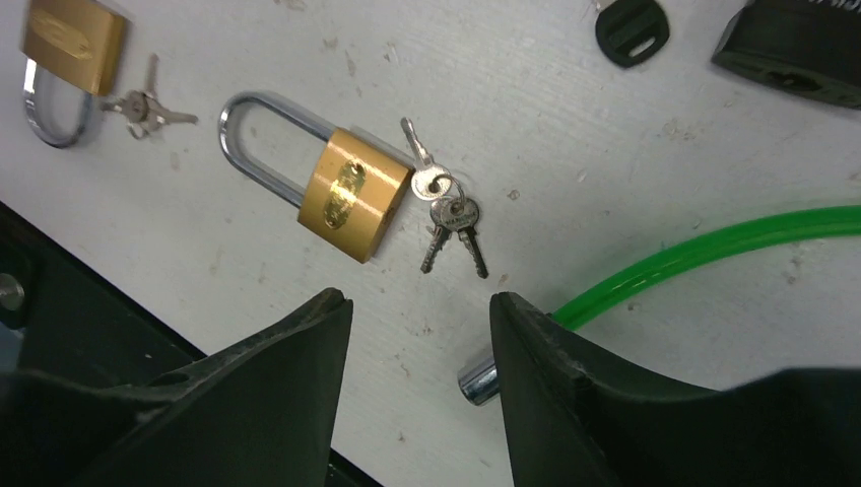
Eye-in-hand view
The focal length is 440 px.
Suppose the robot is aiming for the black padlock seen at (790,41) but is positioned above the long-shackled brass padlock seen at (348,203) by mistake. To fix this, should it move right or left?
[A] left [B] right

[B] right

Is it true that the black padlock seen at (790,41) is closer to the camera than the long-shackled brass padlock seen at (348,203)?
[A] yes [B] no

[A] yes

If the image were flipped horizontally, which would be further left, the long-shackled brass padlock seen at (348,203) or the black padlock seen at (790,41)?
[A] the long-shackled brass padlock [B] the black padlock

[B] the black padlock

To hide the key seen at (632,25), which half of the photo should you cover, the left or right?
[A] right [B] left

[A] right

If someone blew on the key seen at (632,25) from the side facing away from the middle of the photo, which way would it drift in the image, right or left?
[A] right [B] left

[B] left

